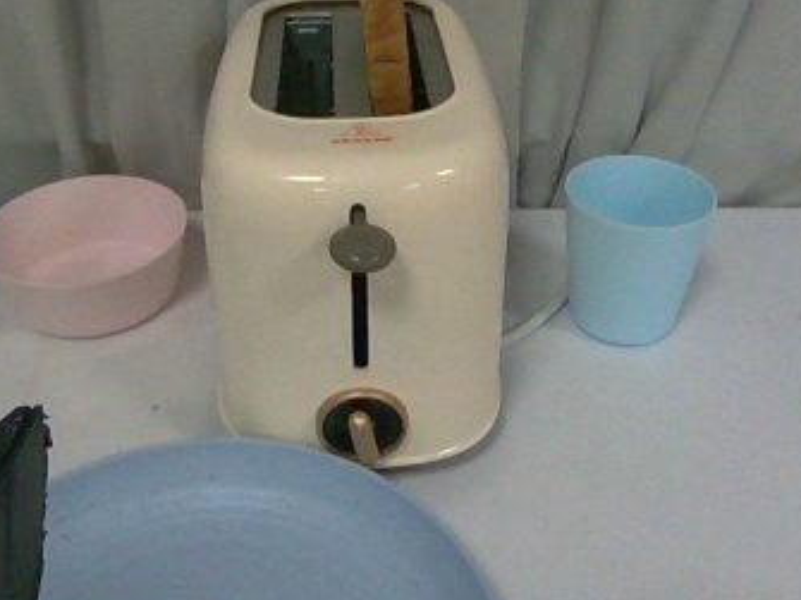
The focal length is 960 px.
Suppose the blue cup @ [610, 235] is pushed on its left side, camera view. Does it slide toward the cream toaster?
(a) yes (b) no
Answer: b
If the wrist rolled 180 degrees so the camera is upside down, would the blue cup show up to the right or left of the cream toaster?
(a) right (b) left
Answer: b
Suppose the robot wants the blue plate @ [249, 598] to leave its view as fast as possible. Should it rotate the camera left or right?
(a) left (b) right
Answer: b
Which side edge of the image is the blue plate @ [249, 598] close to, left or right?
(a) right (b) left
Answer: b
